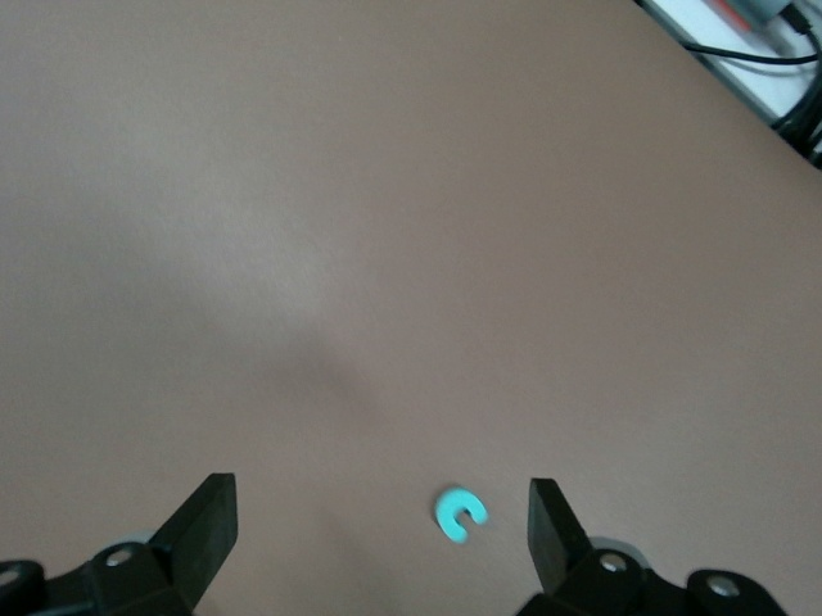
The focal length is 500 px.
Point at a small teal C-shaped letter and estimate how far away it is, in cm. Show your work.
Position in the image: (456, 510)
Opposite edges: (441, 528), (476, 496)
Span in the image = √((476 - 441)² + (528 - 496)²) = 47 px
Real span ≈ 2.5 cm
Distance from the camera = focal length × real span / span in the image = 500 × 2.5 / 47 = 26.6 cm
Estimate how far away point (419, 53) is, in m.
0.31
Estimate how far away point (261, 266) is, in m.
0.28
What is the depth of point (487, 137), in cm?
30.8
